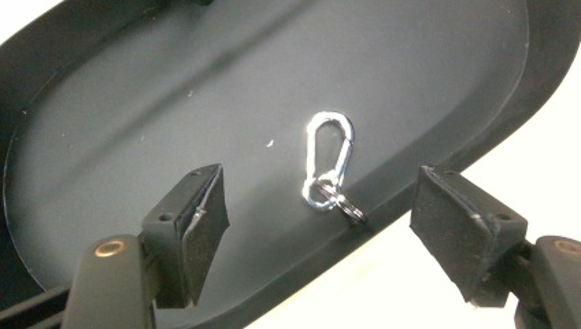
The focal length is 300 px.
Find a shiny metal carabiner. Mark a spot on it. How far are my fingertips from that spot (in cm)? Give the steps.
Where the fingertips would meet: pixel (317, 181), depth ≈ 11.2 cm
Shiny metal carabiner: pixel (333, 176), depth ≈ 14.9 cm
Ahead = object depth - fingertip depth = 14.9 - 11.2 = 3.7 cm
Right of the fingertips ≈ 1.2 cm
Down from the fingertips ≈ -0.1 cm
Total distance = √(ahead² + right² + down²) = √(3.7² + 1.2² + (-0.1)²) = 3.9 cm
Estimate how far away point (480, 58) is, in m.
0.156
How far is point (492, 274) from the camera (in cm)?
6.9
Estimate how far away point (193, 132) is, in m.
0.151
